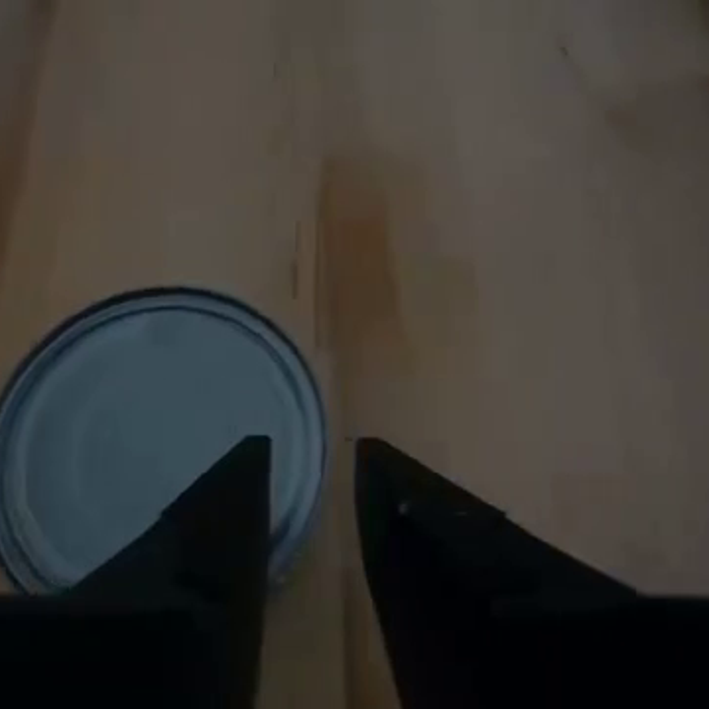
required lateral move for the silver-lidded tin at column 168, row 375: left
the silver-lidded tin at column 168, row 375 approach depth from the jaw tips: 47mm
